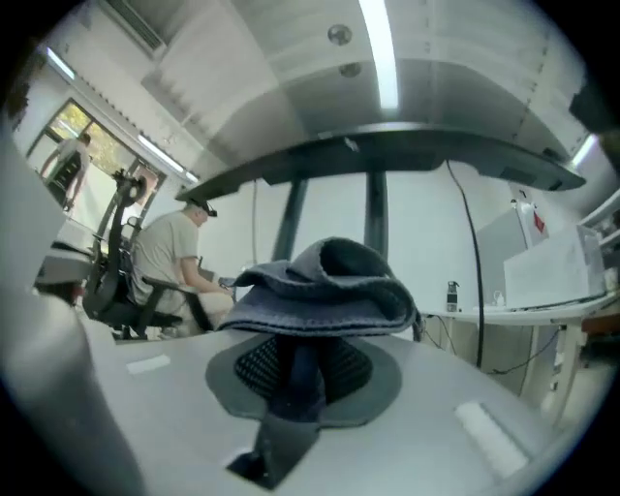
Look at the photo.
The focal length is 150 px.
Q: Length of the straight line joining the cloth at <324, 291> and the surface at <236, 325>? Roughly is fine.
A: Measured point to point, the cloth at <324, 291> and the surface at <236, 325> are 57 millimeters apart.
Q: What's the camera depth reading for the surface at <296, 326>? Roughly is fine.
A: Relative to the camera, the surface at <296, 326> sits at a depth of 74 millimeters.
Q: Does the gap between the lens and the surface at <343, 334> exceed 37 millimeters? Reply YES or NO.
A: YES
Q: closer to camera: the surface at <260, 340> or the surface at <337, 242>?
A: Between the surface at <337, 242> and the surface at <260, 340>, the nearer to the camera turns out to be the surface at <260, 340>.
